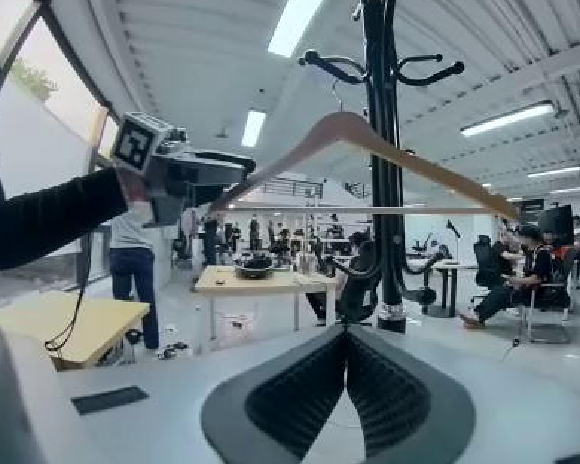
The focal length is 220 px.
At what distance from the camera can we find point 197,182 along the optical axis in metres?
0.31

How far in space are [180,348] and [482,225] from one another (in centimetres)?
573.3

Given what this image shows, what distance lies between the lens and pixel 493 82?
150.3 centimetres

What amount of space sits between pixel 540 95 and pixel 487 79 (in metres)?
0.80

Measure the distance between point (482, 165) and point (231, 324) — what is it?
18.267 ft

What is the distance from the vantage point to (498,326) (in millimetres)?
1900

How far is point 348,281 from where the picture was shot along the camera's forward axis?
209.7cm

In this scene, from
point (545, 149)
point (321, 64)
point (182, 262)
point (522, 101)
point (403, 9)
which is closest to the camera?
point (321, 64)

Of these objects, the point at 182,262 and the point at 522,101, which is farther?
the point at 182,262

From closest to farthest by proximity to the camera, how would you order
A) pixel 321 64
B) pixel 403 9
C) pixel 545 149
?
pixel 321 64, pixel 403 9, pixel 545 149

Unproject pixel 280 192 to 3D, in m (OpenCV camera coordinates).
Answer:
(-0.207, -0.784, 4.533)

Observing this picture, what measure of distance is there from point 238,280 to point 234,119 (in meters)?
2.59

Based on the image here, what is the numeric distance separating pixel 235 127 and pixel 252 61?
1504 millimetres

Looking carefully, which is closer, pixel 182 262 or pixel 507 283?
pixel 507 283

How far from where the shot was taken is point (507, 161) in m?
3.14

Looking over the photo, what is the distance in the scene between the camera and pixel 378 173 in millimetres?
323

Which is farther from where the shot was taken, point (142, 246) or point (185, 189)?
point (142, 246)

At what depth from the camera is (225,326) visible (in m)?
2.53

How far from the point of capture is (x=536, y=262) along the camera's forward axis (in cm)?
139.0

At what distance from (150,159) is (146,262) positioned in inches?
74.78

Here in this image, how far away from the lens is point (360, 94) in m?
2.27

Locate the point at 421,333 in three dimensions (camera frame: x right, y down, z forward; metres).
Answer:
(1.480, 1.258, 2.258)

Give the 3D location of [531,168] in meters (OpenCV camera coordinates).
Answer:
(5.229, -1.310, 3.005)
